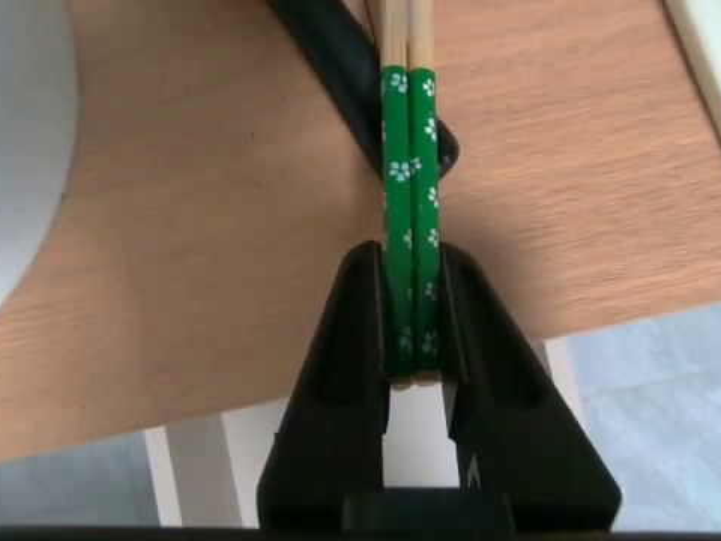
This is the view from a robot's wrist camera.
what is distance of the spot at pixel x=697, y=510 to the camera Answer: The depth is 831 millimetres.
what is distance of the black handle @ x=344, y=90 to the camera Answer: The depth is 148 millimetres.
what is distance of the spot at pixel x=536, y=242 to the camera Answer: The depth is 149 millimetres.
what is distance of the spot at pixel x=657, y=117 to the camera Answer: The depth is 150 millimetres.
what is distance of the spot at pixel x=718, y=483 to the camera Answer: The depth is 824 millimetres.
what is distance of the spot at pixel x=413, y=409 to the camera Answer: The depth is 547 millimetres.
